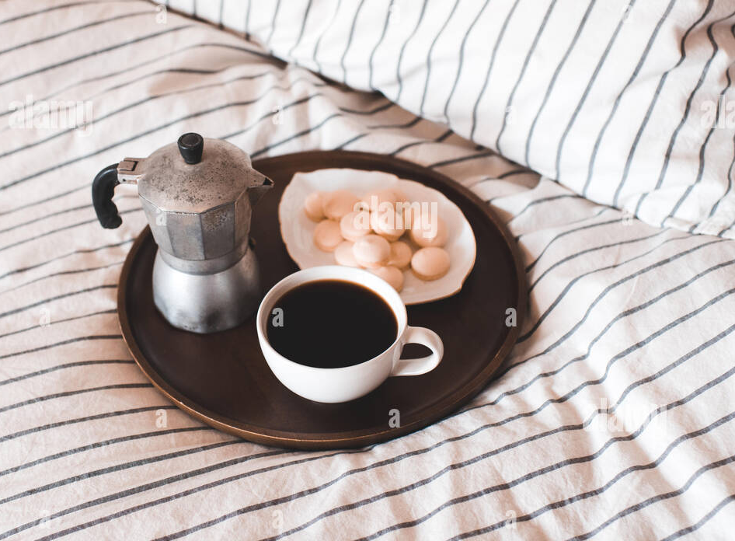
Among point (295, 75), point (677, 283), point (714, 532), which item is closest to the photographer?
point (714, 532)

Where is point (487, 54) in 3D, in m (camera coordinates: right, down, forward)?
(0.12, -0.21, 0.70)

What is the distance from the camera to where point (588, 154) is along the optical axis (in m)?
0.69

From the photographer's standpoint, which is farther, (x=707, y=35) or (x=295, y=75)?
(x=295, y=75)

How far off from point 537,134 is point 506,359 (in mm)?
231

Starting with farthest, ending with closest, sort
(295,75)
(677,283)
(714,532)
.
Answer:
(295,75), (677,283), (714,532)

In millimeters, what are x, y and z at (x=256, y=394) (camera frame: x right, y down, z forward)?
(-87, 97, 584)

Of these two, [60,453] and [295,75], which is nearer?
[60,453]

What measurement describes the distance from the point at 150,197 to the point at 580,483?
0.37 metres

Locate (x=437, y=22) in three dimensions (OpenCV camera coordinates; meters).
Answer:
(0.07, -0.25, 0.73)

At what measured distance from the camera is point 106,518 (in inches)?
20.3

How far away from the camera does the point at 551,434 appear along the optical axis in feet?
1.83

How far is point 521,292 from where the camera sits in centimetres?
66

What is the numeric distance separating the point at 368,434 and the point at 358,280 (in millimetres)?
118

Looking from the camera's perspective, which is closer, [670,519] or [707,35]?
[670,519]

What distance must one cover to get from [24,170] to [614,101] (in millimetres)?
593

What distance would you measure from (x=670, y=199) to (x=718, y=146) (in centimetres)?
6

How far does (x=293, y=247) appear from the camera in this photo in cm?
68

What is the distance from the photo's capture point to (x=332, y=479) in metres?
0.55

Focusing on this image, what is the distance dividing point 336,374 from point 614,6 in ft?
1.33

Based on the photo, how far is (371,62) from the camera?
782 mm

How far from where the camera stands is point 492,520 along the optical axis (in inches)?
20.2

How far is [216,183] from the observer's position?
0.53m
